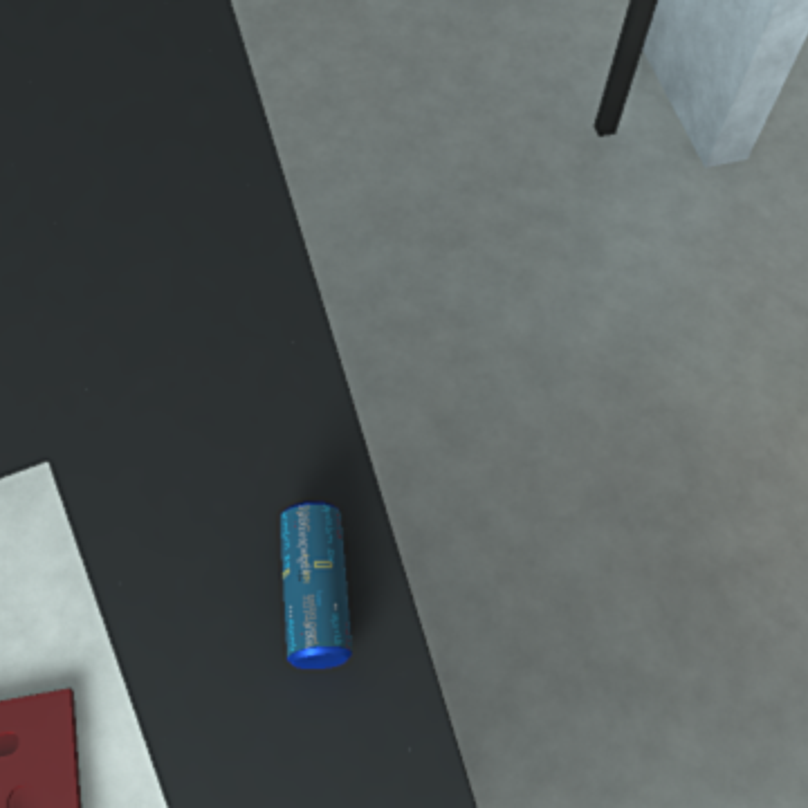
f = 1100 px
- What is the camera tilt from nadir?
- 29 degrees
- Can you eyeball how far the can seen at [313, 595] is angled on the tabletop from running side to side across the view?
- 84 degrees
